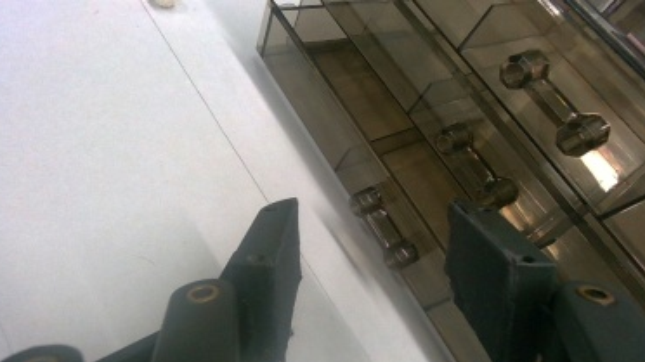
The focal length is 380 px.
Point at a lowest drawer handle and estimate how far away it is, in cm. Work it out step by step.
Pixel: (583, 134)
Endpoints: (510, 56), (594, 148)
Apparent span = sqrt((594 - 510)**2 + (148 - 56)**2) = 125 px
Physical span ~ 3.5 cm
Depth = focal length * physical span / apparent span = 380 * 3.5 / 125 = 10.6 cm
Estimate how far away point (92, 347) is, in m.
0.11
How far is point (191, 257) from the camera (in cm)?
13.7
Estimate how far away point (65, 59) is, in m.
0.16
